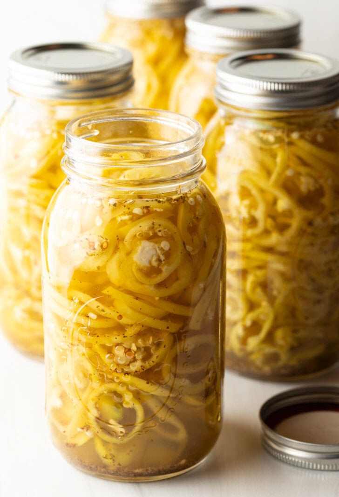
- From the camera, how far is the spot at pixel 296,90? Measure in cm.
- 68.8 centimetres
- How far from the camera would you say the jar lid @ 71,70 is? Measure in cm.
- 71.3 centimetres
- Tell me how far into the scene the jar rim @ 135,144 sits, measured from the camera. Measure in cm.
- 66.0 centimetres
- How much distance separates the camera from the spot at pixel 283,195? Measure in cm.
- 70.4 centimetres
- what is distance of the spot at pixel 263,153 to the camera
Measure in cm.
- 70.5 centimetres
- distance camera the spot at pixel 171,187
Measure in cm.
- 61.9 centimetres
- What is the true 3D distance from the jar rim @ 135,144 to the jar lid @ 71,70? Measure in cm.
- 8.0 centimetres
